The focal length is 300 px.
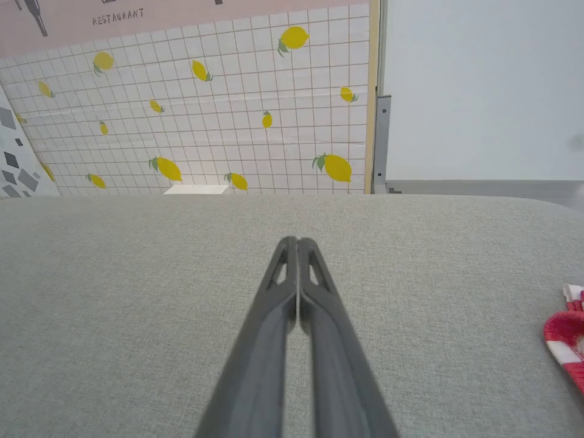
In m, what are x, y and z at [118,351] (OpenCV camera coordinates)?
(-0.134, 0.103, 0.228)

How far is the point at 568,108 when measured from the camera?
2.407ft

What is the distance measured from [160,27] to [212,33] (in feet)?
0.466

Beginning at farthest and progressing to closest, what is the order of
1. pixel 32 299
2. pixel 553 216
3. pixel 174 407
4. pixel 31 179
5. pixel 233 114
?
pixel 31 179, pixel 233 114, pixel 553 216, pixel 32 299, pixel 174 407

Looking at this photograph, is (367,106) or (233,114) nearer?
(367,106)

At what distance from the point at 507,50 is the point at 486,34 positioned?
6.6cm

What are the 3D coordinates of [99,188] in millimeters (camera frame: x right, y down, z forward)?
(-696, -111, 1063)

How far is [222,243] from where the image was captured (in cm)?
33.9

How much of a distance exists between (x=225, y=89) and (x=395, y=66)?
433mm

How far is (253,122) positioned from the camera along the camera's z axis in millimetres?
814

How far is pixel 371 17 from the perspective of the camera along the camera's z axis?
0.632 meters

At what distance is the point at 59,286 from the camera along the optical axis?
0.983 ft

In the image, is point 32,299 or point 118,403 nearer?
point 118,403

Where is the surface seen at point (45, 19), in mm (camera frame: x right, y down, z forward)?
(-680, -550, 777)

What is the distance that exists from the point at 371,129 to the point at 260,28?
1.168 feet

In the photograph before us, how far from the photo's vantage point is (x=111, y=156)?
0.977 meters

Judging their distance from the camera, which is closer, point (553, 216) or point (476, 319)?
point (476, 319)

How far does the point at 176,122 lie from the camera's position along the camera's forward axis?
86.3 centimetres

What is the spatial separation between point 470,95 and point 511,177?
0.275 meters

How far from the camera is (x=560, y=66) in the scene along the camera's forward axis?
2.271 feet

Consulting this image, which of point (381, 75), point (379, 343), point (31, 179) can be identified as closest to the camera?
point (379, 343)

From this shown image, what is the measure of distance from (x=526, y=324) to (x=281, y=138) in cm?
69.8

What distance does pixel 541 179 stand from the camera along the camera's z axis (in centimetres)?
83.9
